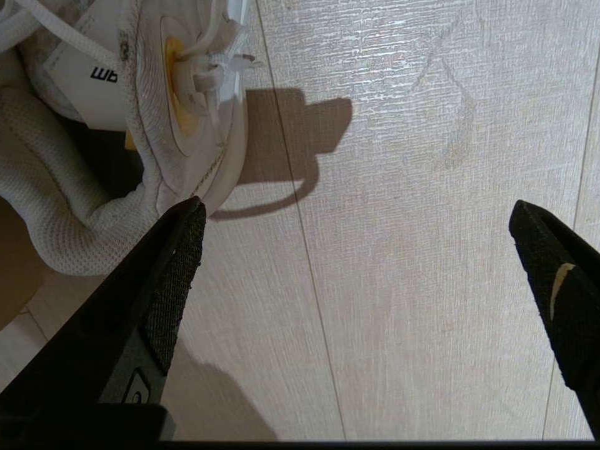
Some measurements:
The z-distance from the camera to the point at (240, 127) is 22 centimeters.
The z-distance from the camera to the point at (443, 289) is 30 centimeters.
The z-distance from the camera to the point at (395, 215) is 27 centimeters.
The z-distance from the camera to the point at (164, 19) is 13 centimeters.
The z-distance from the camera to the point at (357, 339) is 32 centimeters.
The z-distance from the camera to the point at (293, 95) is 23 centimeters.
